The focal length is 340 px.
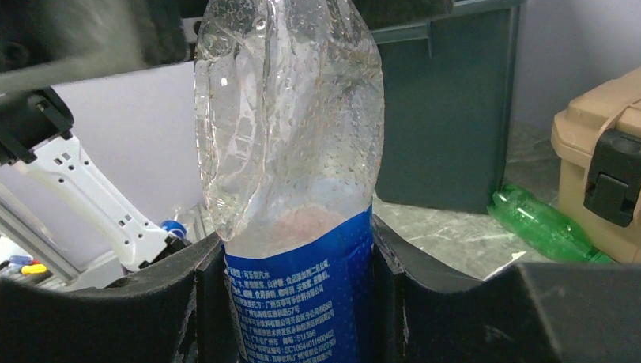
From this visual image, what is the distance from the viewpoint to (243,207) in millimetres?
88

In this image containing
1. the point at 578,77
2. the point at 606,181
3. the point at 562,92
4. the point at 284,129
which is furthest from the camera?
the point at 562,92

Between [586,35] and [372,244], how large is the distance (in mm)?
663

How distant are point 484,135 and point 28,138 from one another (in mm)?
562

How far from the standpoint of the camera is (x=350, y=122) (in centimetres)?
9.4

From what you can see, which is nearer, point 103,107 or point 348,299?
point 348,299

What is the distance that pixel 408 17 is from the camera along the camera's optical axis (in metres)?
0.106

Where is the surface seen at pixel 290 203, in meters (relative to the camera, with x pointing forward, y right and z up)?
(0.088, -0.008, -0.006)

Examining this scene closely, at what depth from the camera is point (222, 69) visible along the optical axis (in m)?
0.087

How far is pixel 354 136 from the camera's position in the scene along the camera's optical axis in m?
0.095

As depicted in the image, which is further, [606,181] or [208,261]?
[606,181]

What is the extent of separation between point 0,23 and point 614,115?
18.64 inches

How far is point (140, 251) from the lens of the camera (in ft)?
1.562

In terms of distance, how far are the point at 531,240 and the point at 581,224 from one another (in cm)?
6.4

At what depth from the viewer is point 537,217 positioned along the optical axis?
480 mm

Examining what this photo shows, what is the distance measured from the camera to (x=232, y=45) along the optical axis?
0.086 metres

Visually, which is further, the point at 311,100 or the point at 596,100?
the point at 596,100

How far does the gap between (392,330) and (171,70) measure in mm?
707

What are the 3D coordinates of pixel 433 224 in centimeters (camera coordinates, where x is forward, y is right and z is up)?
(58.5, 19.3, -7.4)

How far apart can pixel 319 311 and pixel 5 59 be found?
0.103m

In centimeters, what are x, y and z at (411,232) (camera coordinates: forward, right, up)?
(58.5, 15.5, -8.7)

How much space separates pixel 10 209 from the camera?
0.647 meters

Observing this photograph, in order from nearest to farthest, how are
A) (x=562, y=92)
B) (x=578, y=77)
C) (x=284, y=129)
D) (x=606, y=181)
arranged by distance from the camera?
1. (x=284, y=129)
2. (x=606, y=181)
3. (x=578, y=77)
4. (x=562, y=92)
